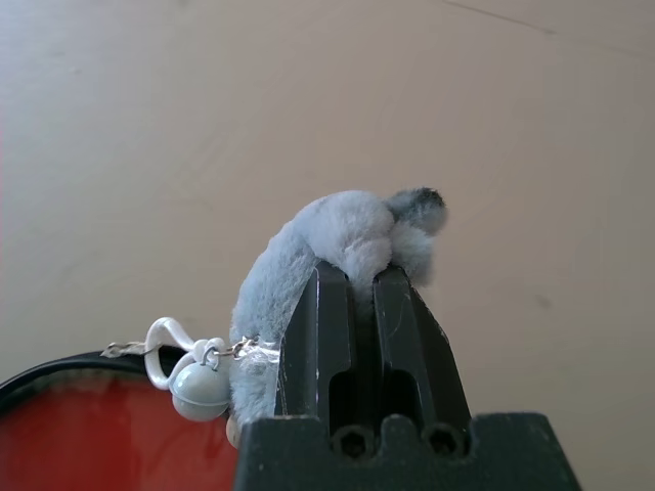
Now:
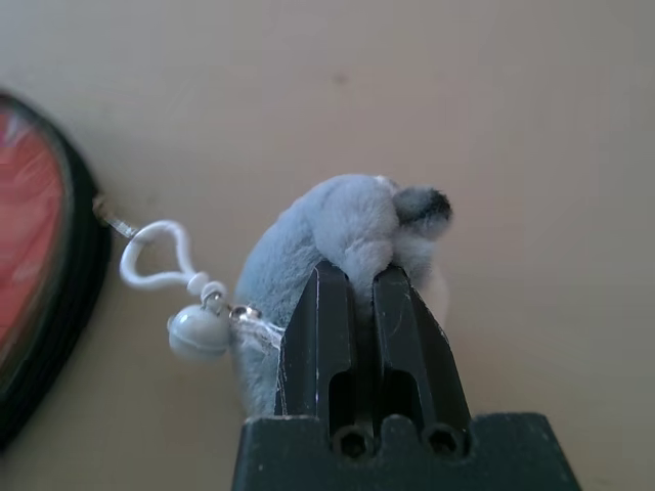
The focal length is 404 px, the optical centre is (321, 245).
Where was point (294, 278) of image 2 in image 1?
moved
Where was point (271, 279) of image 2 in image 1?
moved
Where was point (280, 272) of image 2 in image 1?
moved
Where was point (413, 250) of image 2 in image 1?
moved
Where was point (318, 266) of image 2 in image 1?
moved
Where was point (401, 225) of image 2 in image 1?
moved
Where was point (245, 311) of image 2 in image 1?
moved
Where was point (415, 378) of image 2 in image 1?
on the gripper
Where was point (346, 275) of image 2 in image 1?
moved
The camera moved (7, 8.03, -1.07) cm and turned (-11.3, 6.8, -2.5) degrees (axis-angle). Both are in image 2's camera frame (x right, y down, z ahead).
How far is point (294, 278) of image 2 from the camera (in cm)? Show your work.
Same point in image 1: it moved, so can't triangulate
Estimated depth ≈ 11.8 cm
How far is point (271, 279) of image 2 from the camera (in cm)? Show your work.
Same point in image 1: it moved, so can't triangulate
Estimated depth ≈ 12.1 cm
